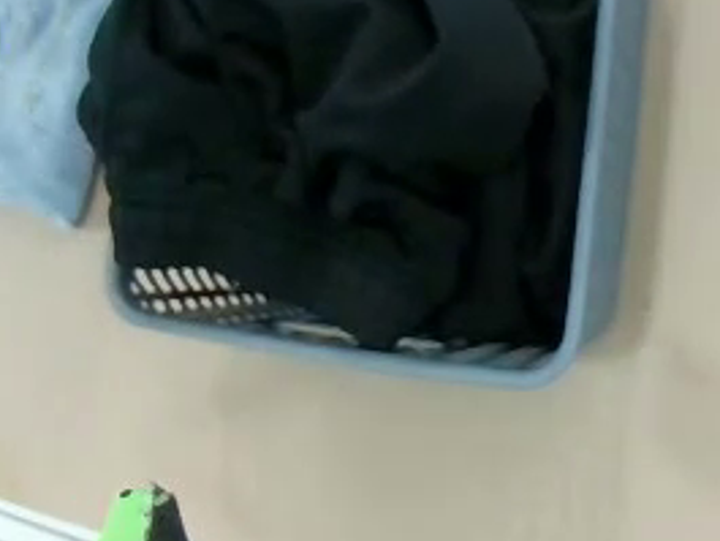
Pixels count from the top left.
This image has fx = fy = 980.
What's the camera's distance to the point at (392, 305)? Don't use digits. Sixteen inches.
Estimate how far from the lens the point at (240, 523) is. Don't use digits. Twenty-two inches.
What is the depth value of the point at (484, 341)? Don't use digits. Seventeen inches.
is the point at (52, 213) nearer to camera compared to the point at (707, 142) No.
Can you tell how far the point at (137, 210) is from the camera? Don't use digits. Sixteen inches.
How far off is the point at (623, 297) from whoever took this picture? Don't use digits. Nineteen inches.
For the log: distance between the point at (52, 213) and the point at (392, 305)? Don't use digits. Twelve inches.
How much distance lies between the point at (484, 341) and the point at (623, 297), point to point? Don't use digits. Four inches.
